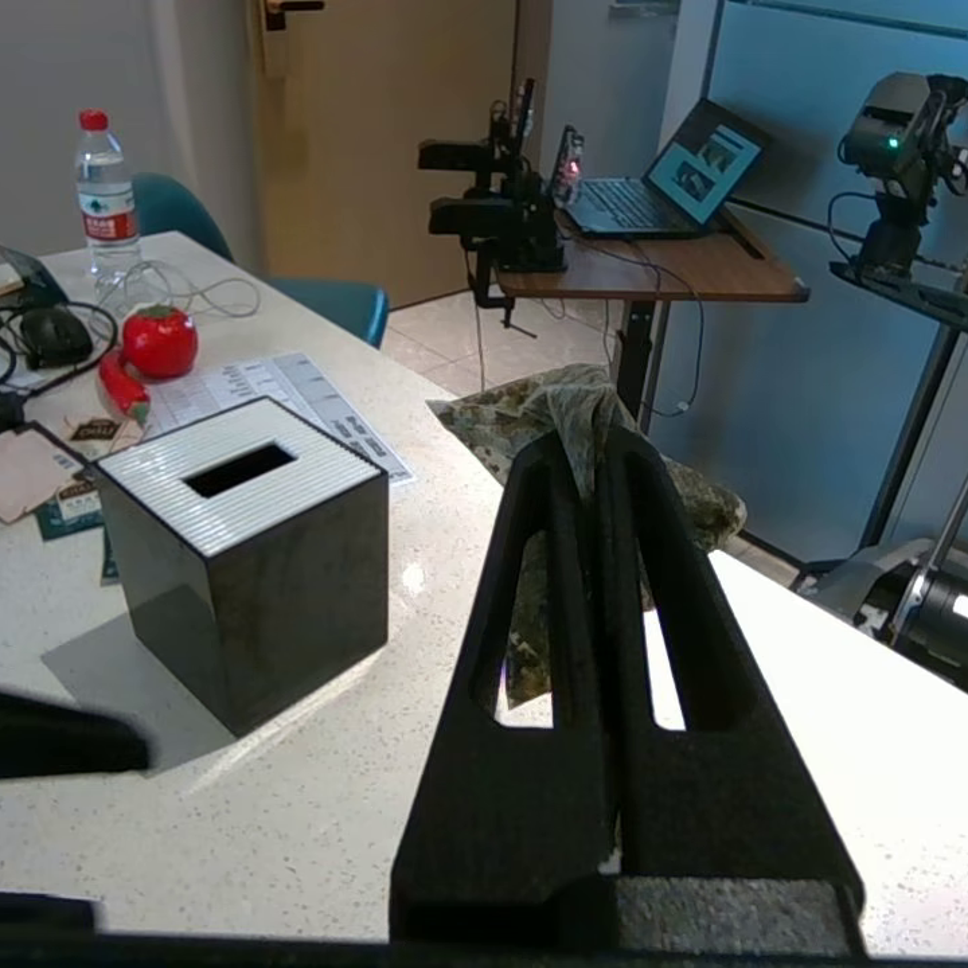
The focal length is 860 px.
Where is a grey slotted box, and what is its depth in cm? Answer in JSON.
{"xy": [245, 502], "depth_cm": 53.6}
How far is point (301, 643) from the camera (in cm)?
57.5
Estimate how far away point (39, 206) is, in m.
2.160
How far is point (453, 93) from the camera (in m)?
2.978
